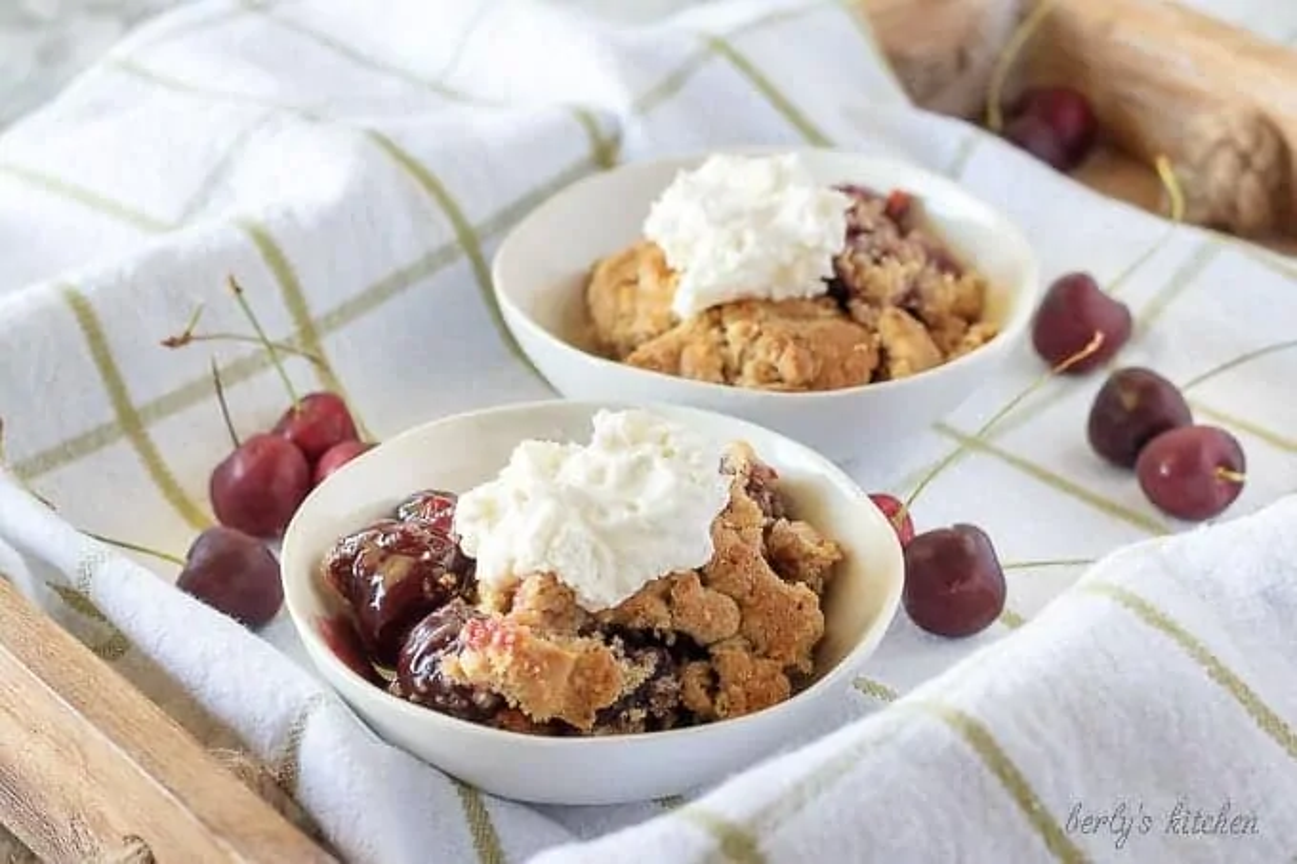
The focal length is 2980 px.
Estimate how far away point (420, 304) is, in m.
0.850
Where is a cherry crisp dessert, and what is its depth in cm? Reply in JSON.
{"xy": [575, 647], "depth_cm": 65.8}
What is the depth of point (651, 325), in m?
0.809
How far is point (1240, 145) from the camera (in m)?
0.933
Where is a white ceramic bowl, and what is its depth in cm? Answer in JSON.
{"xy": [592, 756], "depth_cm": 64.5}
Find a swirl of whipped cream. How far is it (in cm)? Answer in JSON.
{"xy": [597, 510], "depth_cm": 67.2}
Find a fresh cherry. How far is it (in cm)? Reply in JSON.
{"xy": [954, 580], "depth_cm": 72.1}
